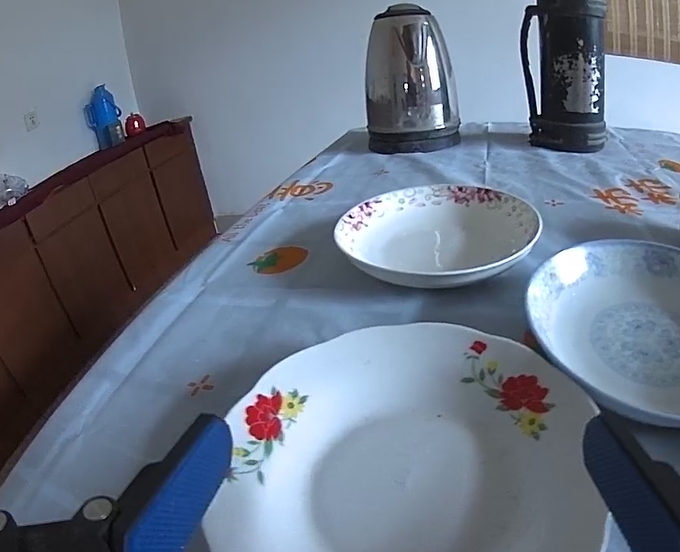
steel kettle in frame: yes
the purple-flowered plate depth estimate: 0.39 meters
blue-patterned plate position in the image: (655,335)
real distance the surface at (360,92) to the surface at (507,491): 2.03 meters
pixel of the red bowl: no red bowl in view
